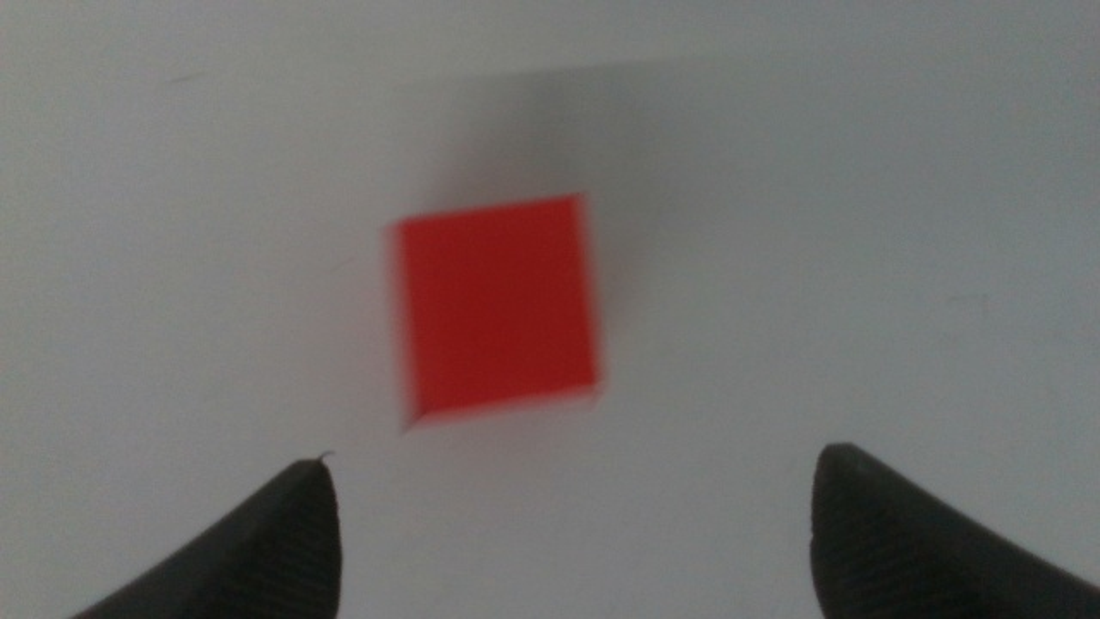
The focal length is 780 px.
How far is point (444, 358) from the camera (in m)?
0.20
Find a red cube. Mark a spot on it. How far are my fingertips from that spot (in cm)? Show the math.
Where the fingertips would meet: pixel (582, 500), depth ≈ 11.9 cm
Red cube: pixel (494, 258), depth ≈ 19.9 cm
Forward = object depth − fingertip depth = 19.9 − 11.9 = 8.0 cm
Right of the fingertips ≈ -2.0 cm
Down from the fingertips ≈ -4.3 cm
Straight-line distance = √(forward² + right² + down²) = √(8.0² + (-2.0)² + (-4.3)²) = 9.3 cm
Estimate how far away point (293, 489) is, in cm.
10.2
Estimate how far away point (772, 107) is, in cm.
26.1
